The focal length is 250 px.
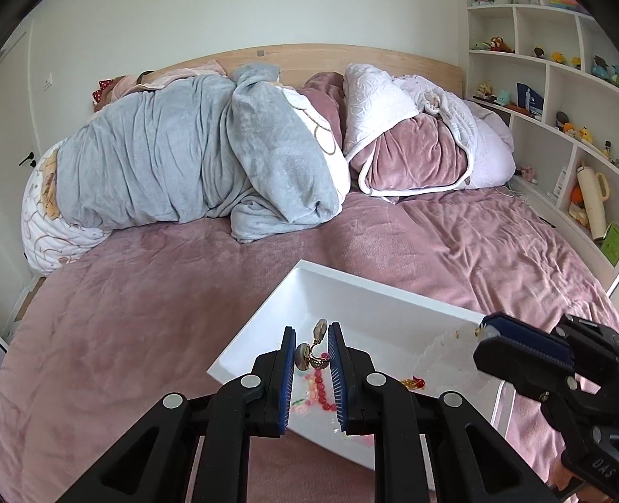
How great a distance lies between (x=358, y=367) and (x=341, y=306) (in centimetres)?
24.2

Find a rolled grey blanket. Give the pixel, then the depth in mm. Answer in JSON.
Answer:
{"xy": [181, 158], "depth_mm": 559}

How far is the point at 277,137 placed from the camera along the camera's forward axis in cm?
46.2

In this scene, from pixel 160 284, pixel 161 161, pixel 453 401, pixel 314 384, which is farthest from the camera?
pixel 161 161

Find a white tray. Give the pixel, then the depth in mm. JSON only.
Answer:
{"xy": [381, 302], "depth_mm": 279}

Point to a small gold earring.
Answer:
(310, 354)

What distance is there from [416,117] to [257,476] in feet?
3.00

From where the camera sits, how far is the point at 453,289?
402 mm

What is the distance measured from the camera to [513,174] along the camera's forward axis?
829mm

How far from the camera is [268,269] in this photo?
1.554ft

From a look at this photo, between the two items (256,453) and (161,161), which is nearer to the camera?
(256,453)

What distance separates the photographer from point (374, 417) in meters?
0.06

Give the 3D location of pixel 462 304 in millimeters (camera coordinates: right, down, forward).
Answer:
(271, 89, 380)

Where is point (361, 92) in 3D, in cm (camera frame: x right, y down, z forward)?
(13.6, -42.1, 56.2)

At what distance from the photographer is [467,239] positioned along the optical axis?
567 millimetres

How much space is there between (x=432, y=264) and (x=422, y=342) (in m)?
0.22

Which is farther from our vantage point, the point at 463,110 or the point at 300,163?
the point at 463,110

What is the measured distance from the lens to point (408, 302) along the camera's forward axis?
25.3 centimetres

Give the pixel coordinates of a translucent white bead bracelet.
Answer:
(449,348)

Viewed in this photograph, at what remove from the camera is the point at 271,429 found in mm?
61

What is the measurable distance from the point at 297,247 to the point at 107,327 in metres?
0.44
